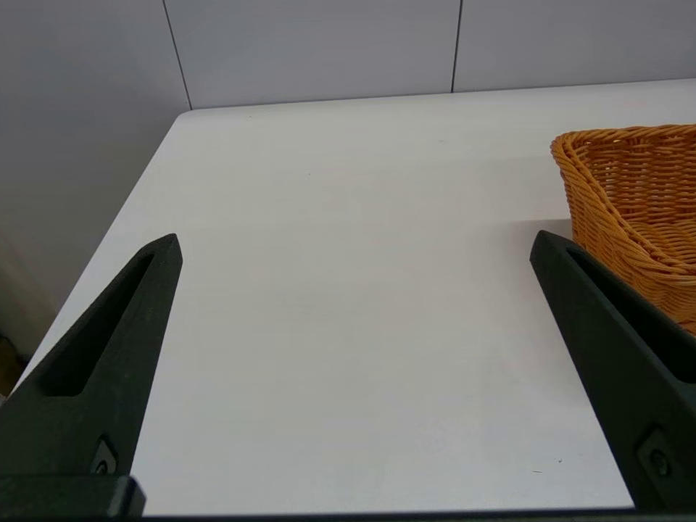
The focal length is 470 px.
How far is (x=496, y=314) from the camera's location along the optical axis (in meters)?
0.38

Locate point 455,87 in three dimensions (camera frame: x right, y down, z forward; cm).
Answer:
(16.6, -26.9, 73.4)

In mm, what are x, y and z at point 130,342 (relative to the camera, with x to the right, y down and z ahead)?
(-40, 15, 84)

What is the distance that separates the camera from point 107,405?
0.07 m

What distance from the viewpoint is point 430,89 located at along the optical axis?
730mm

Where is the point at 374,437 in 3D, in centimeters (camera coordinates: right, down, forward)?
(1.7, 11.3, 29.9)

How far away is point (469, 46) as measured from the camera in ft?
2.28

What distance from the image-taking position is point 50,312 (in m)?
1.00

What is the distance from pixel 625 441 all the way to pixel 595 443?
0.24 metres

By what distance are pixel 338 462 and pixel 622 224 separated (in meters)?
0.24

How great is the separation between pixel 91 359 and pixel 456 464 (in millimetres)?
254

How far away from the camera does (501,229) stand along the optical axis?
1.532 feet

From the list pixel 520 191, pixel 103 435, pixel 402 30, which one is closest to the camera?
pixel 103 435

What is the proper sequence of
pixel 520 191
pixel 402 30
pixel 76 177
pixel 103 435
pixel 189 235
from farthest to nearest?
pixel 76 177, pixel 402 30, pixel 520 191, pixel 189 235, pixel 103 435

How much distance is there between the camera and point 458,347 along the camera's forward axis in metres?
0.35

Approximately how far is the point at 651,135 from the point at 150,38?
632 mm

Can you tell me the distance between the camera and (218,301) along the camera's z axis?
39.5 centimetres

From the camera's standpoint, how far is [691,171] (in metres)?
0.44

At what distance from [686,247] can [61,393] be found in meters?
0.50

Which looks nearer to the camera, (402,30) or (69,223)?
(402,30)

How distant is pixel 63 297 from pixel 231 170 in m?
0.65

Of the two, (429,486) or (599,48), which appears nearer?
(429,486)

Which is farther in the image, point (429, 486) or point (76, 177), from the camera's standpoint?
point (76, 177)
